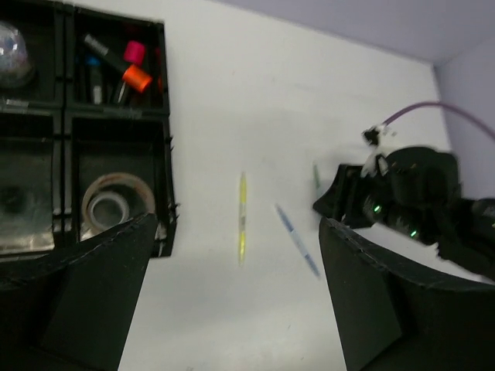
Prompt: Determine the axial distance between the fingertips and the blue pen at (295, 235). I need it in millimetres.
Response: The blue pen at (295, 235) is 190 mm ahead.

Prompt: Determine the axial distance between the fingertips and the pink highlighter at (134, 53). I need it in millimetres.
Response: The pink highlighter at (134, 53) is 360 mm ahead.

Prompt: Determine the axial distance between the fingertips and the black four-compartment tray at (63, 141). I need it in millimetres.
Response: The black four-compartment tray at (63, 141) is 168 mm ahead.

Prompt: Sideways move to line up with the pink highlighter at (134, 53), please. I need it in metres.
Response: Just about 0.166 m to the left.

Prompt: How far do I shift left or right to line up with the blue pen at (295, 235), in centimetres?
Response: Something like 8.6 cm to the right.

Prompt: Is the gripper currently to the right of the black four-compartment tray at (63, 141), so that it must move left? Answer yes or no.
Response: yes

